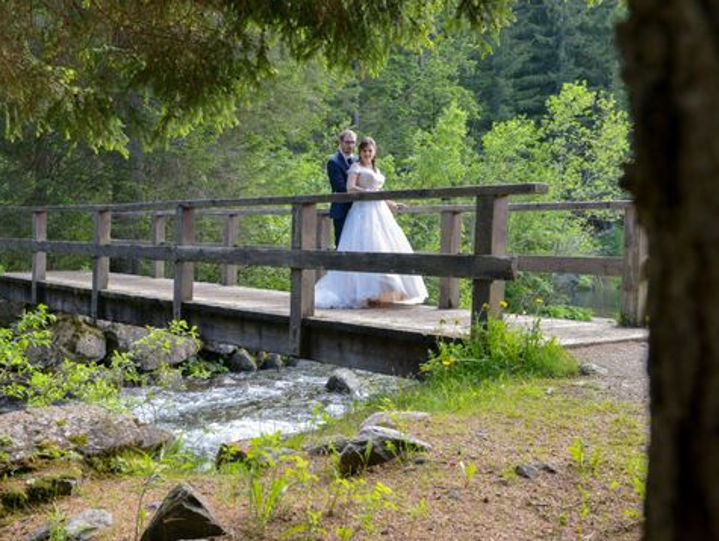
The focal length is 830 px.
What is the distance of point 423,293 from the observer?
9916mm

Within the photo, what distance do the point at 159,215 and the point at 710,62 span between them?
14.0 meters

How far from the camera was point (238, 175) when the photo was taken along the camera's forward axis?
2044 centimetres

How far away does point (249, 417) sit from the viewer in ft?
32.3

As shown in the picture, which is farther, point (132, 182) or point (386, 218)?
point (132, 182)

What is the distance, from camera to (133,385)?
1275 centimetres

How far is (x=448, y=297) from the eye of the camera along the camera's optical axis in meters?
9.54

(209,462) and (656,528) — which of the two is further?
(209,462)

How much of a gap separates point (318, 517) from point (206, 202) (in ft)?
20.8

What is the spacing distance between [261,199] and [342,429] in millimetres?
3362

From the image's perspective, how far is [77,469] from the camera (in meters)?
4.55

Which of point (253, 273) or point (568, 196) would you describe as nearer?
point (253, 273)

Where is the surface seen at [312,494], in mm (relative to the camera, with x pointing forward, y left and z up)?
(3711, 210, -995)

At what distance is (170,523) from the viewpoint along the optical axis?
3.23 m

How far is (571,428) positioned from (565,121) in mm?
22685

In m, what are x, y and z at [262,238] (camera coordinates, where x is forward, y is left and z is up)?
(20.93, 2.45, 0.80)

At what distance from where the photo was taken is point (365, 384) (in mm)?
11652

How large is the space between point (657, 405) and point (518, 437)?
391cm

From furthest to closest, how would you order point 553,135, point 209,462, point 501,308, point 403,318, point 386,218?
point 553,135, point 386,218, point 403,318, point 501,308, point 209,462

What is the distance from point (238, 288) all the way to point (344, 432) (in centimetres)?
779

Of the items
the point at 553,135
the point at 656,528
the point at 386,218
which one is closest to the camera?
the point at 656,528

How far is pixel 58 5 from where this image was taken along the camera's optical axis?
606 cm

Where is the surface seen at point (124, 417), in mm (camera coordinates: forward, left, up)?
(5212, 1482, -927)
